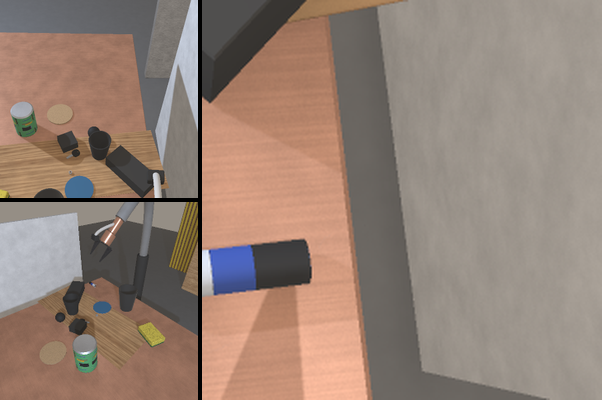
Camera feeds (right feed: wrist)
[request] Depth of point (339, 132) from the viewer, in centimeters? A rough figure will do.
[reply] 27 centimeters
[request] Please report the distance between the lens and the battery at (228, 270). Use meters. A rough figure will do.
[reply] 0.24 meters
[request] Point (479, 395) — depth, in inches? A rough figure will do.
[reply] 44 inches
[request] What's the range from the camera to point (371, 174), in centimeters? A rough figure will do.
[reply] 111 centimeters
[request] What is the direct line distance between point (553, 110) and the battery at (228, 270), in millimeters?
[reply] 475 millimeters
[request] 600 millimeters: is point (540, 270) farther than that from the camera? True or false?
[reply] true
